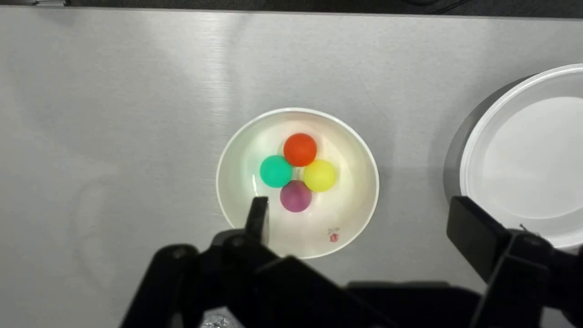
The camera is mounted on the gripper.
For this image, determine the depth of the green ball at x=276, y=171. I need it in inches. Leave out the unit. 15.3
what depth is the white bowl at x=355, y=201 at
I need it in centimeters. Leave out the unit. 38.7
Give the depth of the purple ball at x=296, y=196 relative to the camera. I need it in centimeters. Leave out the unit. 40.0
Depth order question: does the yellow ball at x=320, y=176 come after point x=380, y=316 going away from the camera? yes
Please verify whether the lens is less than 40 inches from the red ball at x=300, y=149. yes
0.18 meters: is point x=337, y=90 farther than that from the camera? yes
